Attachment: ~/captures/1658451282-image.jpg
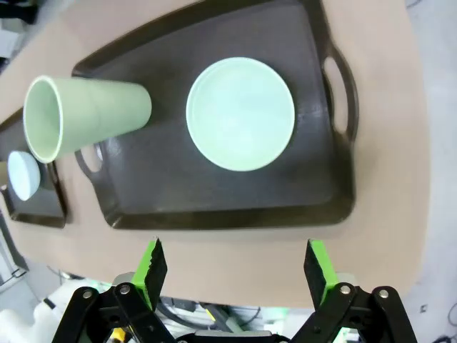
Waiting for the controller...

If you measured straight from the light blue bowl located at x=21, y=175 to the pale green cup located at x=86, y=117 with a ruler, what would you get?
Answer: They're about 38.6 cm apart.
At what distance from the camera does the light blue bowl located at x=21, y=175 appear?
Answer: Roughly 44.5 cm.
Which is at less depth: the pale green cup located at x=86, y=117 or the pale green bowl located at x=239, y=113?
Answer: The pale green cup, by the look of it.
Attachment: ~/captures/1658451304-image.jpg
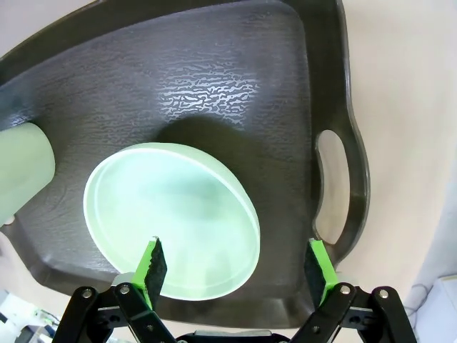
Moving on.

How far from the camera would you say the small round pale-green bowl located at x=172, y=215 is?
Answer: 18.3 cm from the camera.
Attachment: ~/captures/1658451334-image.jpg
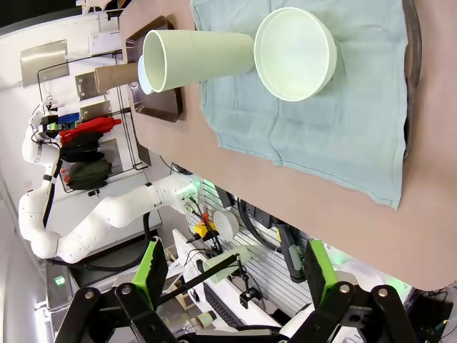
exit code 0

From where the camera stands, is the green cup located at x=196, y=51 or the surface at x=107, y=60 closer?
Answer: The nearer one is the green cup located at x=196, y=51.
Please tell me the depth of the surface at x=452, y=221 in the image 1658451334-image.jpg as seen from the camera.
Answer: Its depth is about 21.7 cm.
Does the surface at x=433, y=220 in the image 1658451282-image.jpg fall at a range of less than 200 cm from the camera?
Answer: yep
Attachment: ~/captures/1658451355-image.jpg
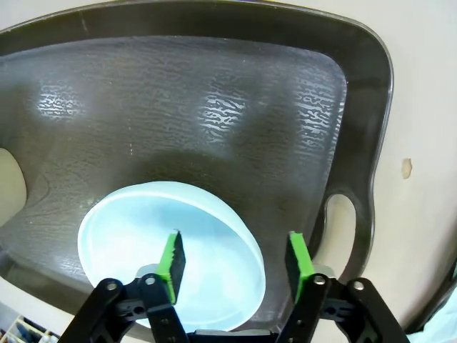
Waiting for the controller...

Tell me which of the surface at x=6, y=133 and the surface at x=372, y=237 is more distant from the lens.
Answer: The surface at x=6, y=133 is the farther one.
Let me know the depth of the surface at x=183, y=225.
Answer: The camera is 16.1 cm from the surface at x=183, y=225.
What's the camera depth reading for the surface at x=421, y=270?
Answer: Depth: 19.0 cm.
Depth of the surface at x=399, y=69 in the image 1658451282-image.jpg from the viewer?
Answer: The surface at x=399, y=69 in the image 1658451282-image.jpg sits about 23.6 cm away.
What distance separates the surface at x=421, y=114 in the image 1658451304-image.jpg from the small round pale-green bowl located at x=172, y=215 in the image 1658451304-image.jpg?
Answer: Around 19.5 cm, point to point.
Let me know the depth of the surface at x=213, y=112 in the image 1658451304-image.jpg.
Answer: I'd estimate 16.7 cm.
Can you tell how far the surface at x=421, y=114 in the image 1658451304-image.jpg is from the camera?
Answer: Around 14.6 cm.
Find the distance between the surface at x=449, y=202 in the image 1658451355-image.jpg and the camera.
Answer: Maybe 16.2 cm.
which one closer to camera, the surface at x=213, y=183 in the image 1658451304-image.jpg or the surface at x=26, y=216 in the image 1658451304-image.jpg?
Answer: The closer one is the surface at x=213, y=183 in the image 1658451304-image.jpg.
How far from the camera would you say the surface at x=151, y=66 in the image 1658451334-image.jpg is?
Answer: Close to 35.1 cm.
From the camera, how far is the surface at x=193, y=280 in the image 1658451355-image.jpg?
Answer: The depth is 16.5 cm.
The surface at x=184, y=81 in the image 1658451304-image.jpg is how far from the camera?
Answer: Around 15.9 cm.
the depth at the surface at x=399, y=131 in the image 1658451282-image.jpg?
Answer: It's 25.6 cm away.
